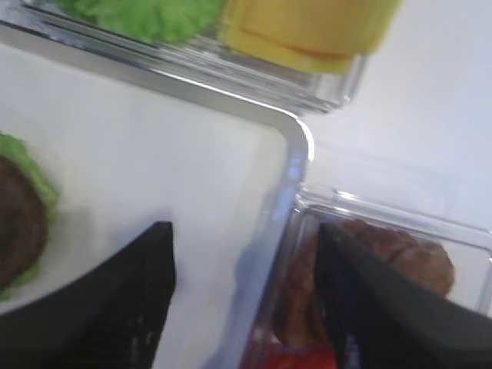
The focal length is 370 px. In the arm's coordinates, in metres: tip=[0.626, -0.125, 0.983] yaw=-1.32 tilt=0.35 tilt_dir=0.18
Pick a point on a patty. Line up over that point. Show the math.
Patty: at (23, 211)
Spot straight below the gripper: (240, 201)
Error right in the picture ≈ -0.130 m
Error up in the picture ≈ -0.002 m
Picture right, in the arm's axes = (cos(yaw), sin(yaw)) = (cos(-1.32), sin(-1.32)) = (0.248, -0.969)
Picture up, in the arm's axes = (-sin(yaw), cos(yaw)) = (0.969, 0.248)
Move = error right · picture right + error up · picture up = -0.130 · (0.248, -0.969) + (-0.002) · (0.969, 0.248) = (-0.034, 0.125) m
Goal = tip + move = (0.626, -0.125) + (-0.034, 0.125) = (0.592, 0.000) m
Distance to move = √((-0.034)² + 0.125²) = 0.130 m
Already lined up (within 0.02 m)? 0.130 ≥ 0.02, so no
